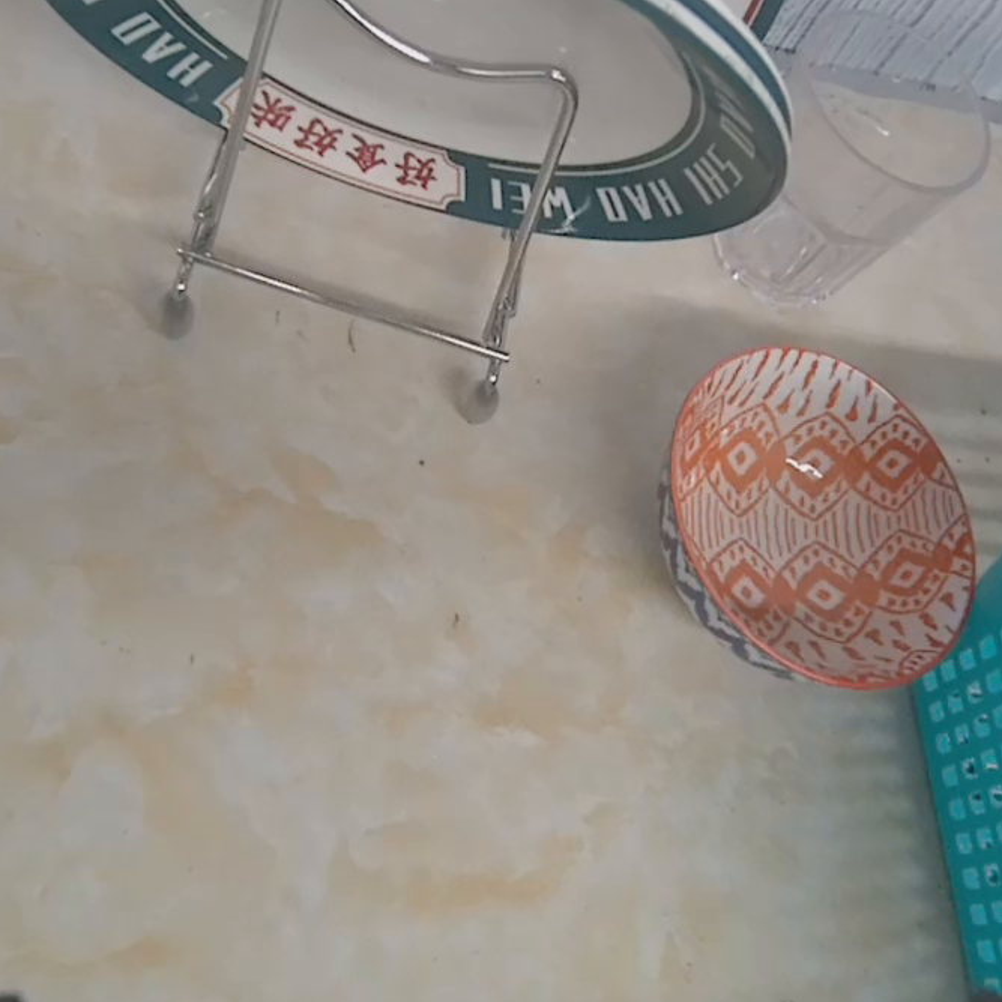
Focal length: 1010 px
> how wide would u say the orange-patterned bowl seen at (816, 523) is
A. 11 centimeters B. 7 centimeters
A.
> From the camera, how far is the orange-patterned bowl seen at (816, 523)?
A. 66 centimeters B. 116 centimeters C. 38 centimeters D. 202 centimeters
C.
